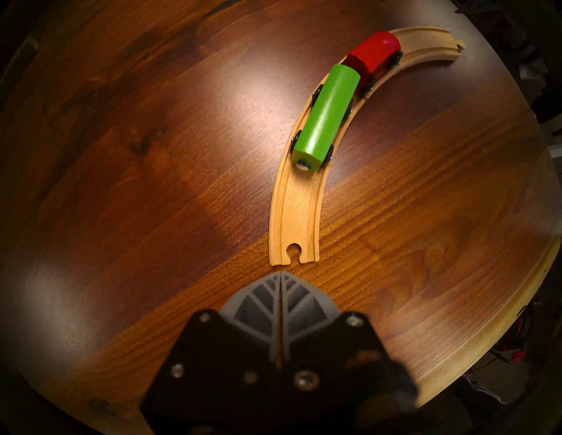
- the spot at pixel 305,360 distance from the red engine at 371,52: 18.8cm.
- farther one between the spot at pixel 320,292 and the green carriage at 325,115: The green carriage at 325,115.
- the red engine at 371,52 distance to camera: 13.5cm.
